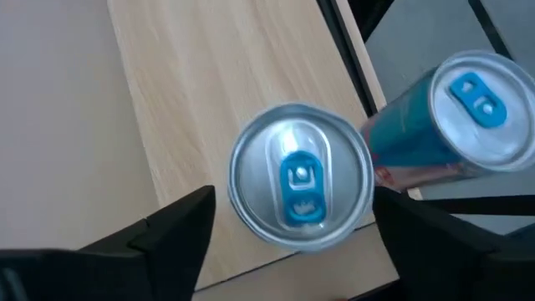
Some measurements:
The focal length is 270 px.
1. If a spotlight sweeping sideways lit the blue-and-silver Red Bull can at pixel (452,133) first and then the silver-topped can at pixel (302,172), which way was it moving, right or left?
left
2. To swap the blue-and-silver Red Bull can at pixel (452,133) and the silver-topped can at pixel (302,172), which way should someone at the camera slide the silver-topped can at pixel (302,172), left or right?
right
